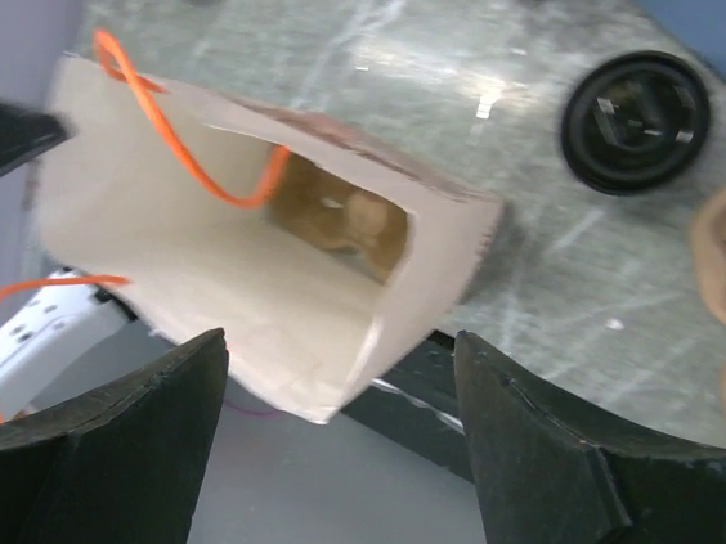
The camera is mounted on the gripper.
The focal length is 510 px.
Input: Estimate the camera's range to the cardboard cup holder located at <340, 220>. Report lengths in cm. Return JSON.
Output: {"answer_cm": 48.5}
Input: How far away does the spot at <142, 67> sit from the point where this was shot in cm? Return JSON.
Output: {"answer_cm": 58.7}
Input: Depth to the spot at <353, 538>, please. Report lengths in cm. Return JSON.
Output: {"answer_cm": 55.7}
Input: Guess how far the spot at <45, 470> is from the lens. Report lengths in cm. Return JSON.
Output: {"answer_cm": 6.5}
